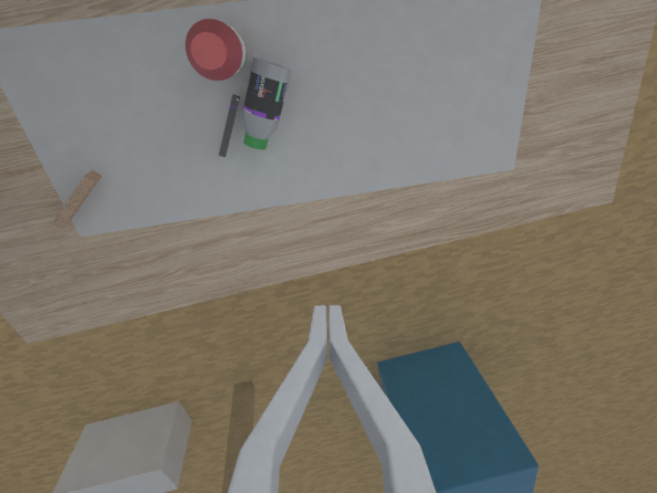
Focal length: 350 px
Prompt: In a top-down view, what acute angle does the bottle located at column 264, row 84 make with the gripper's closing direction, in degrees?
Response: 72 deg

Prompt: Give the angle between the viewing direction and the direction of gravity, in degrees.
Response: 30 deg

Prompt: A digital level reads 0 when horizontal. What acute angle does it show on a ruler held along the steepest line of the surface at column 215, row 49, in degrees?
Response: 0 deg

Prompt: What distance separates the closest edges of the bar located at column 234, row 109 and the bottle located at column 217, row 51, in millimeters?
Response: 22 mm

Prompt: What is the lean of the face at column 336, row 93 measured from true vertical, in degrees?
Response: 90 deg

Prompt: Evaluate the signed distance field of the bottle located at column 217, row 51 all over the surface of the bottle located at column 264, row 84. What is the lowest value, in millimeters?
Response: 8 mm

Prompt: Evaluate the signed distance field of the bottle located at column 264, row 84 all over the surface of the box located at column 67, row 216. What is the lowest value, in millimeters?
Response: 197 mm

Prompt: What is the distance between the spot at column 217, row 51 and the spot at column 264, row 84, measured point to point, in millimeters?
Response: 89 mm

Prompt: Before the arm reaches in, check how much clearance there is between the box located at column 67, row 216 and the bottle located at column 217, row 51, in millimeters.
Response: 204 mm

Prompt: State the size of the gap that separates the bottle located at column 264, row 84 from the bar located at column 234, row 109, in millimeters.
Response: 10 mm

